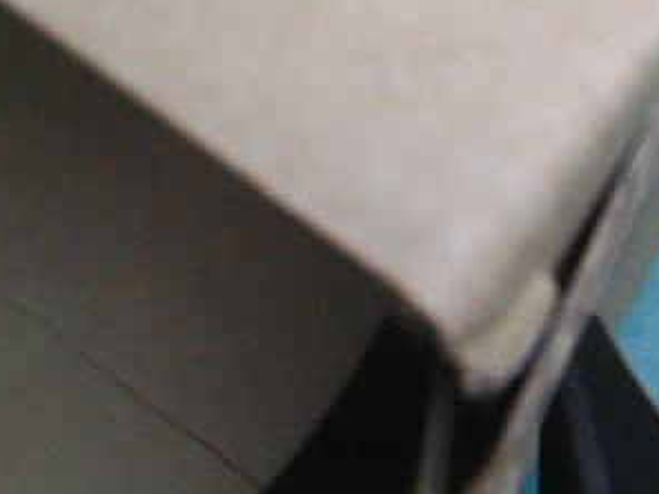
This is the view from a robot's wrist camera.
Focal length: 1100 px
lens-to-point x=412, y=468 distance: 9 centimeters
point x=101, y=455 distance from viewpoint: 25 centimeters
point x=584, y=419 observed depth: 10 centimeters
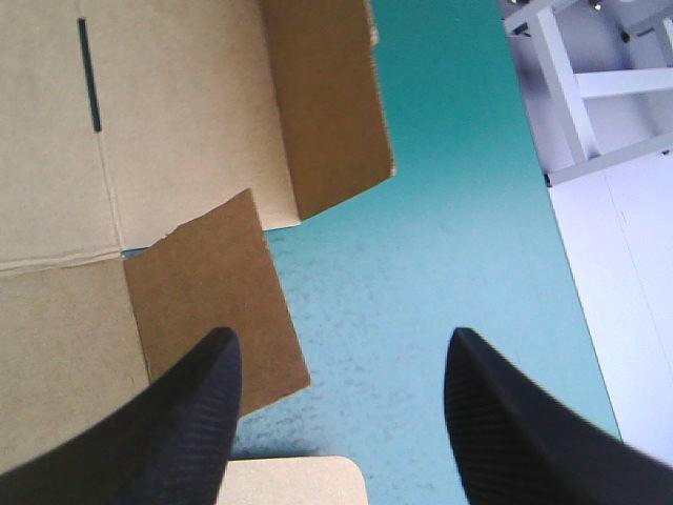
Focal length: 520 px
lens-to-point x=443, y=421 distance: 35 centimeters
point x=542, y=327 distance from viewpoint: 43 centimeters
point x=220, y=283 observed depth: 22 centimeters
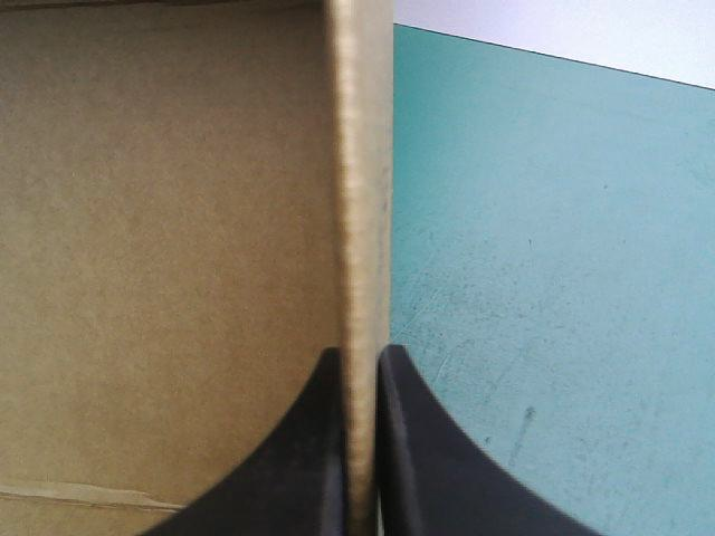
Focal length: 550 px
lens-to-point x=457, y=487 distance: 7 centimeters
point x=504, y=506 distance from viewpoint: 6 centimeters
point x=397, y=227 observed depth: 51 centimeters
